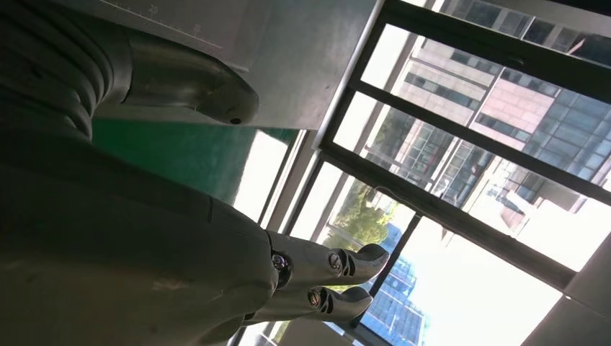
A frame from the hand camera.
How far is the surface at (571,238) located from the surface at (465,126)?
97 centimetres
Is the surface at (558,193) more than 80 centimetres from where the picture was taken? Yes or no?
yes
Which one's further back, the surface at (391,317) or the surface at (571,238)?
the surface at (391,317)
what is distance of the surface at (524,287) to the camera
208 centimetres
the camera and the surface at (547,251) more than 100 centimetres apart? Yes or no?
yes
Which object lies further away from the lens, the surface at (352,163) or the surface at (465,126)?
the surface at (352,163)
